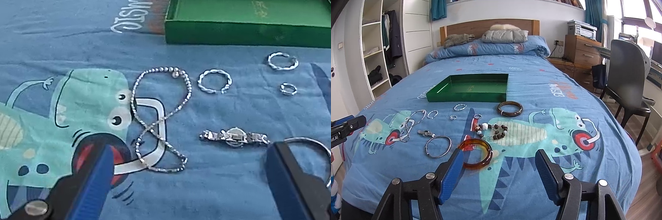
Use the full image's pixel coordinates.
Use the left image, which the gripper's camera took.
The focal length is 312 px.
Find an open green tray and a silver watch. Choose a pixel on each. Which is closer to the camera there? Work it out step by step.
Open green tray: pixel (266, 34), depth: about 41.1 cm
Silver watch: pixel (234, 137), depth: about 30.2 cm
Compare the depths: 30.2 < 41.1
Closer: silver watch
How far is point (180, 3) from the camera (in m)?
0.529
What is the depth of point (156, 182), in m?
0.269
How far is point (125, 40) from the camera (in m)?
0.440
